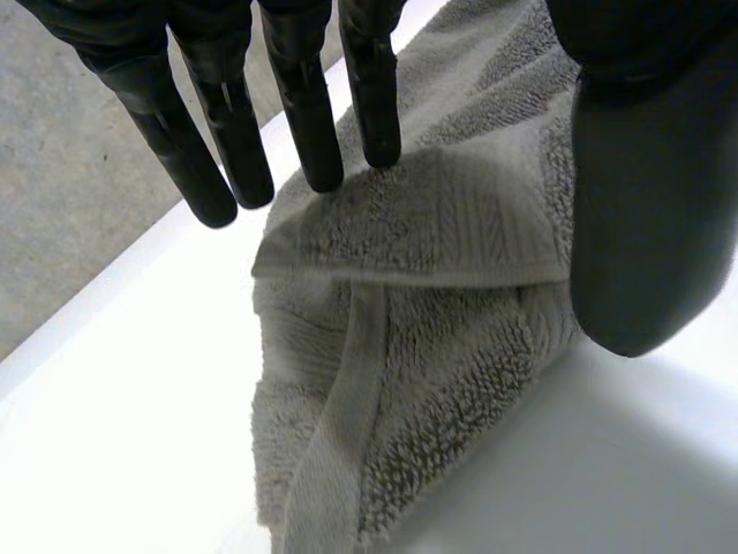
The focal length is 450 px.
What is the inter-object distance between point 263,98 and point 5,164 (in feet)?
1.071

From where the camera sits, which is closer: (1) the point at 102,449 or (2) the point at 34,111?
(1) the point at 102,449

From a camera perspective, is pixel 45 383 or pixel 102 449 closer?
pixel 102 449

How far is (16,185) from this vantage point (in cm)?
54.2

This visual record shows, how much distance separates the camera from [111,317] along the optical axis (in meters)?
0.446

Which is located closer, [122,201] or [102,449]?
[102,449]

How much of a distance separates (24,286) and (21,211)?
0.097m

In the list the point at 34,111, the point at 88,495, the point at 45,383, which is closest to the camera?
the point at 88,495

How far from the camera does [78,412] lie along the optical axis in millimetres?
342

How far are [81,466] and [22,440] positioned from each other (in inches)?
4.91

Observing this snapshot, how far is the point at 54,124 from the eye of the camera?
541mm

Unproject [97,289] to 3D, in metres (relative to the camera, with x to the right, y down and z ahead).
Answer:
(-0.336, 0.010, 0.553)

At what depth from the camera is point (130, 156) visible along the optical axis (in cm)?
58.9

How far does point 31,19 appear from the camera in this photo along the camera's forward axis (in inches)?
19.83

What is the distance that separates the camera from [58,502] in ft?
0.902

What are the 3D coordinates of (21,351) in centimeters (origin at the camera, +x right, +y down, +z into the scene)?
(-43.5, 8.8, 55.9)

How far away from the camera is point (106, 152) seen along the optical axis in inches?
22.65

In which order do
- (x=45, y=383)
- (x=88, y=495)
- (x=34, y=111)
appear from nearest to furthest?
(x=88, y=495), (x=45, y=383), (x=34, y=111)

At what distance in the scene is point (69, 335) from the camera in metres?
0.485

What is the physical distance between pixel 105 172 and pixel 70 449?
0.397m

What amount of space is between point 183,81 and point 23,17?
16.9 cm

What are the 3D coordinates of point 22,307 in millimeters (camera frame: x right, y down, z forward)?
(-451, 35, 582)

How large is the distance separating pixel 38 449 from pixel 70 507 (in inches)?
4.03
